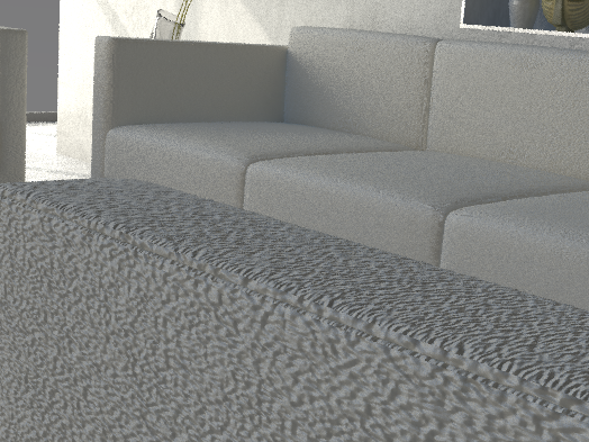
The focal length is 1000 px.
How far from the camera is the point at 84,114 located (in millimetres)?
4284

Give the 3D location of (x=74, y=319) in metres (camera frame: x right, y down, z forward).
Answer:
(-0.10, 0.04, 0.44)

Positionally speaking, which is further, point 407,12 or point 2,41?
point 407,12

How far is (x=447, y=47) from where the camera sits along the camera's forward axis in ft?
8.26

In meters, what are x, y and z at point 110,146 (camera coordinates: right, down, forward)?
(-0.47, -0.19, 2.60)

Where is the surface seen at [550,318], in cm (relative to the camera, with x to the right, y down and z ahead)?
(8, 3, 32)

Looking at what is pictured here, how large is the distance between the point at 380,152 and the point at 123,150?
25.8 inches

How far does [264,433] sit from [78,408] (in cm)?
13

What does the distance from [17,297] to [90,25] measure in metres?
3.88

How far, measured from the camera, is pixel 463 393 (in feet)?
0.92

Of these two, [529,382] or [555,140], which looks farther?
[555,140]

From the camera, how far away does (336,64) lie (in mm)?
2805

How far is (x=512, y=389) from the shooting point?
27 centimetres

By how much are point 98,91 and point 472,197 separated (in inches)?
45.9

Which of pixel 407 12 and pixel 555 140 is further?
pixel 407 12

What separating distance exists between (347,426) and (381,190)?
161 cm

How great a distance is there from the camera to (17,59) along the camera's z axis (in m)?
2.65

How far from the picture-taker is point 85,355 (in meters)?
0.44

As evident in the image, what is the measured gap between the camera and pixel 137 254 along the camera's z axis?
400 mm

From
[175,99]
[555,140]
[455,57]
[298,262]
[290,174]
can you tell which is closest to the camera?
[298,262]

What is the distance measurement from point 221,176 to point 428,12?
95 cm

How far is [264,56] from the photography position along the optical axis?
9.57 ft

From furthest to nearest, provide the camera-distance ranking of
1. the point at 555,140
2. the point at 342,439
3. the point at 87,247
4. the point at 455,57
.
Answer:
the point at 455,57 > the point at 555,140 > the point at 87,247 > the point at 342,439
